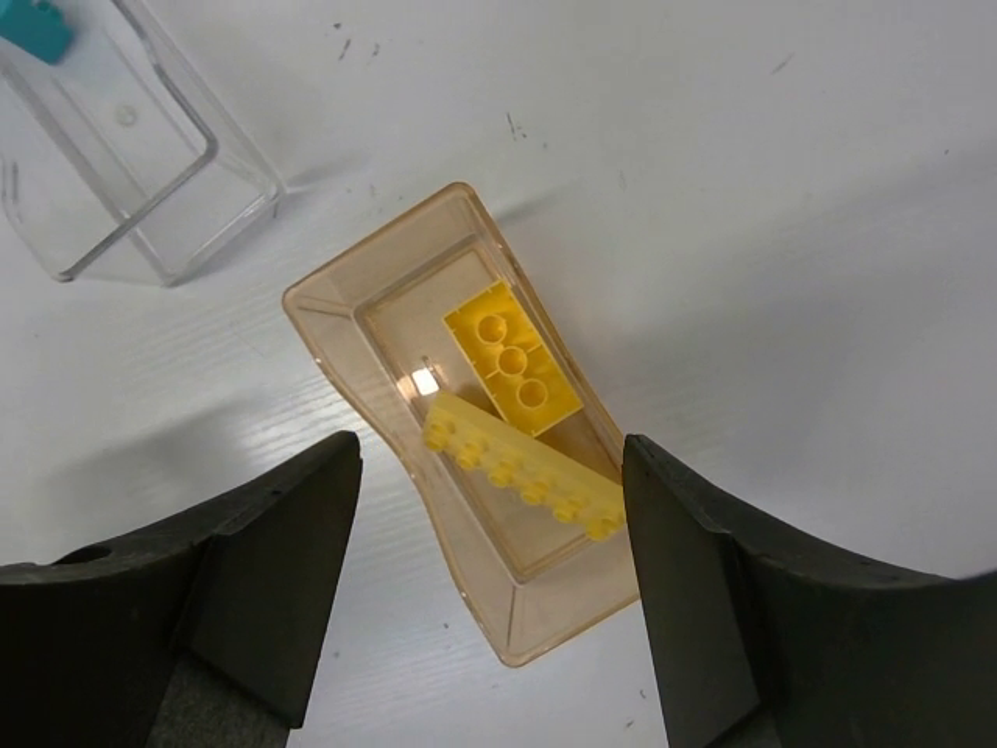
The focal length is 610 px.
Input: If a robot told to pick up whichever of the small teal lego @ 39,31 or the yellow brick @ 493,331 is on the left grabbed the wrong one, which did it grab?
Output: the yellow brick
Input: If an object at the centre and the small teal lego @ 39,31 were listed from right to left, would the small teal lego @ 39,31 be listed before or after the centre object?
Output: after
